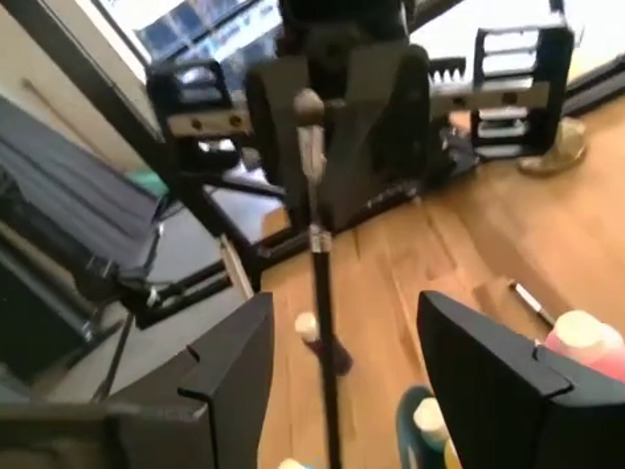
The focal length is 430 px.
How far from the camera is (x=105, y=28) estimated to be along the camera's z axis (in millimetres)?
3164

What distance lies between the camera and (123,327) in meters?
2.60

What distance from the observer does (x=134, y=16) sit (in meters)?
3.26

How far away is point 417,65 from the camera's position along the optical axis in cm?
16.3

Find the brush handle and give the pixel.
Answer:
[325,327]

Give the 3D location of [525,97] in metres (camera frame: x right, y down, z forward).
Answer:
(0.088, -0.057, 0.177)

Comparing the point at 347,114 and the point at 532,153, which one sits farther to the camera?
the point at 532,153

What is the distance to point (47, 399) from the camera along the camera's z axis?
248.0 centimetres

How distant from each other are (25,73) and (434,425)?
378.9 centimetres

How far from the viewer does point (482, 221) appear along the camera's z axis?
1.977ft

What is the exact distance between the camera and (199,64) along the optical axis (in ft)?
0.64

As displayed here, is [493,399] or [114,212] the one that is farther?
[114,212]

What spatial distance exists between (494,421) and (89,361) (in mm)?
2901

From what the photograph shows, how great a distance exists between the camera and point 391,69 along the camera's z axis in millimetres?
162

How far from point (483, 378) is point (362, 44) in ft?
0.51

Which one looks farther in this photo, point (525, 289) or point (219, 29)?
point (219, 29)

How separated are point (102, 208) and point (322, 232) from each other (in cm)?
316.8

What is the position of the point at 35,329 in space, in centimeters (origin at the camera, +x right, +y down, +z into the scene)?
(-167.2, 57.0, 257.0)
